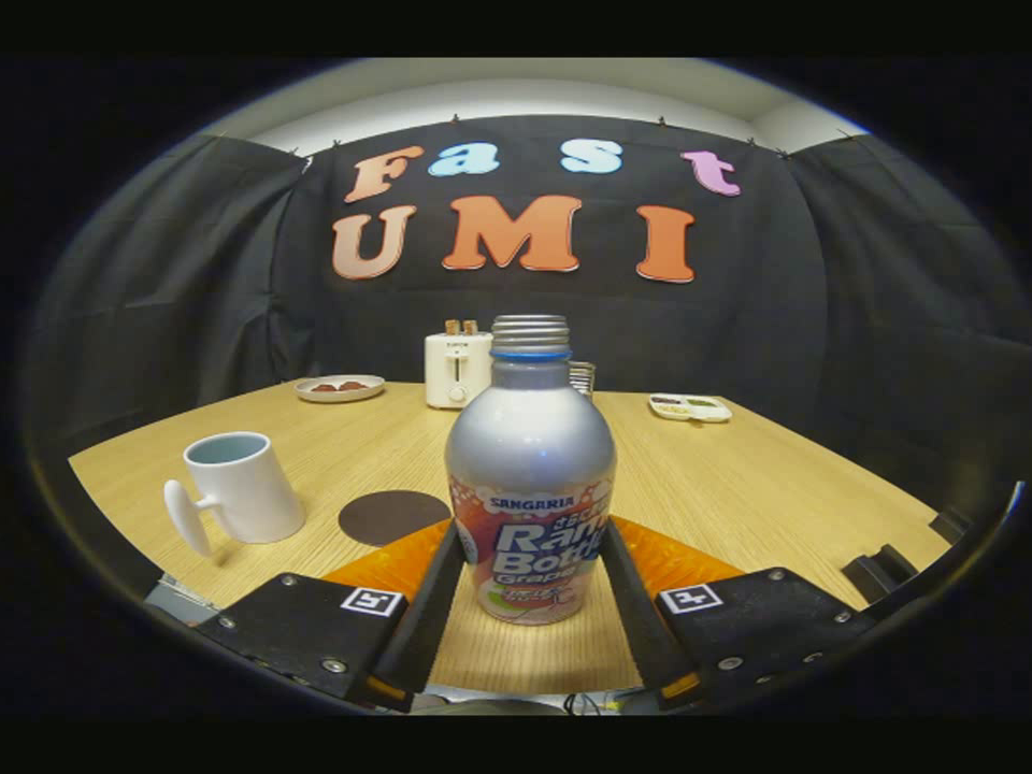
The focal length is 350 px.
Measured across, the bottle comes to 60 mm.
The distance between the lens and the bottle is 108 mm.
